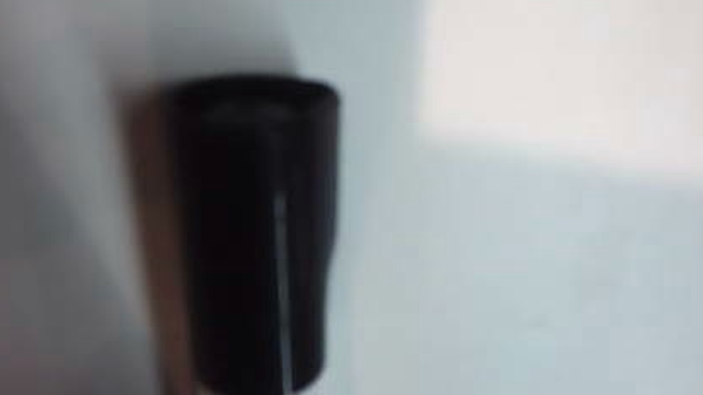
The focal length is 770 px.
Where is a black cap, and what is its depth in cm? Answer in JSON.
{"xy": [252, 137], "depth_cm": 6.9}
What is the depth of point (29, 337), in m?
0.088
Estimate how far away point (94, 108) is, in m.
0.078
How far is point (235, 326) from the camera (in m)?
0.078
